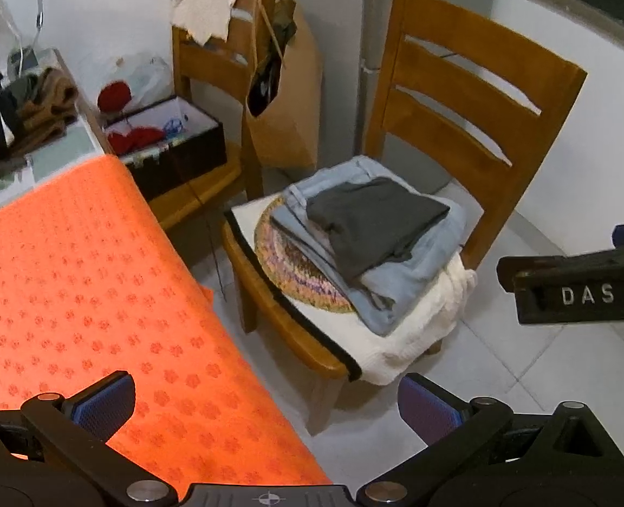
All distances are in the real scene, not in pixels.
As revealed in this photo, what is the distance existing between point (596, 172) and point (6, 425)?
1.47 metres

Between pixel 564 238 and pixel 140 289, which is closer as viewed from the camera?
pixel 140 289

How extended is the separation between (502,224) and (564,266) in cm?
63.0

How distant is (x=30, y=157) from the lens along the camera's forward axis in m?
0.48

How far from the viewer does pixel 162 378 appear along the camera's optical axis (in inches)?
11.18

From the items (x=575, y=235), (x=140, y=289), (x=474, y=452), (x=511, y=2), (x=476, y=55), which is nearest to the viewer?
(x=474, y=452)

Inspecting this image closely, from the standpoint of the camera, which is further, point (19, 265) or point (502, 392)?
point (502, 392)

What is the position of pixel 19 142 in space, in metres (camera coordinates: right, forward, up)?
(-0.429, 0.473, 0.175)

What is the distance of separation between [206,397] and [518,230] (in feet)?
4.93

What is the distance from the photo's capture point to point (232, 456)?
25.0 cm

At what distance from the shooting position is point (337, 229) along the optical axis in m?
0.71

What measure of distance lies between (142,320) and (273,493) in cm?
29.5

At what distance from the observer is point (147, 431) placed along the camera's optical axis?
0.26m

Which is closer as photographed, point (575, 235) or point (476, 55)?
point (476, 55)

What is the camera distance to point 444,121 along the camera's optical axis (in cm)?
76.3

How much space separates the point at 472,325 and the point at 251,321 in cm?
69.6

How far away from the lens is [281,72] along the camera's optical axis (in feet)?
2.54

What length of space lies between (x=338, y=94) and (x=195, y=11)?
47.0 centimetres

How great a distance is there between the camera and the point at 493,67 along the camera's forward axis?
0.62 meters

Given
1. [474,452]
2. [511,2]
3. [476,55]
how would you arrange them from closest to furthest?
[474,452] < [476,55] < [511,2]

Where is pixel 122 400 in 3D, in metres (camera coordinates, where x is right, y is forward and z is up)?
(-0.058, 0.110, -0.045)

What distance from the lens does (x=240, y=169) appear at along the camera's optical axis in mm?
1015

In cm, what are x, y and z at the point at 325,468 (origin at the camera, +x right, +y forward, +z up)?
(4.5, 93.7, -54.6)
